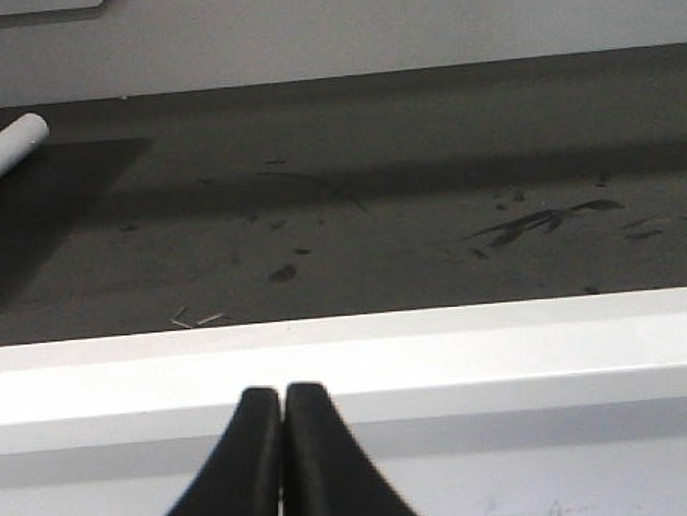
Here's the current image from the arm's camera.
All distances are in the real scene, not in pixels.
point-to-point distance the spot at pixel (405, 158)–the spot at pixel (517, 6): 45.5 cm
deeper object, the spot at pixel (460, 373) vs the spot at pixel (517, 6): the spot at pixel (517, 6)
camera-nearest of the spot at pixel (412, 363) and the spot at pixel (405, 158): the spot at pixel (412, 363)
